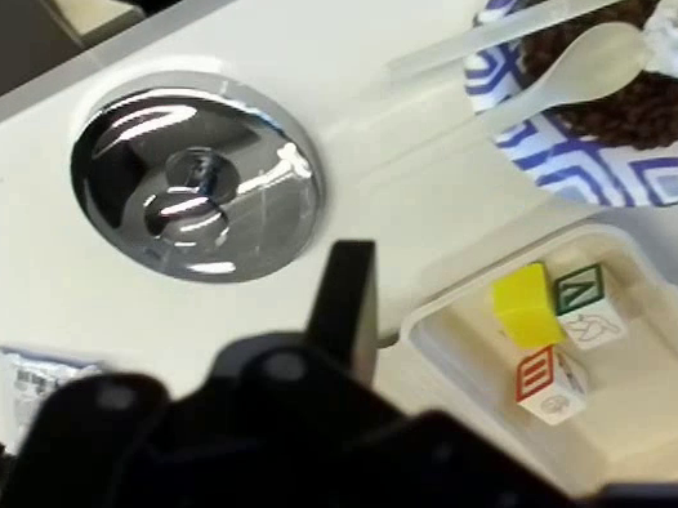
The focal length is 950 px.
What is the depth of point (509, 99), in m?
0.430
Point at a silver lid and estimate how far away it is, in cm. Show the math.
Position in the image: (192, 159)
Edge pixels: (99, 109), (302, 249)
Size in the image = √((302 − 99)² + (249 − 109)²) = 247 px
True size ≈ 12.5 cm
Distance = focal length × true size ÷ size in the image = 950 × 12.5 ÷ 247 = 48.1 cm
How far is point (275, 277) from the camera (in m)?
0.545
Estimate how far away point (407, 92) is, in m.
0.467
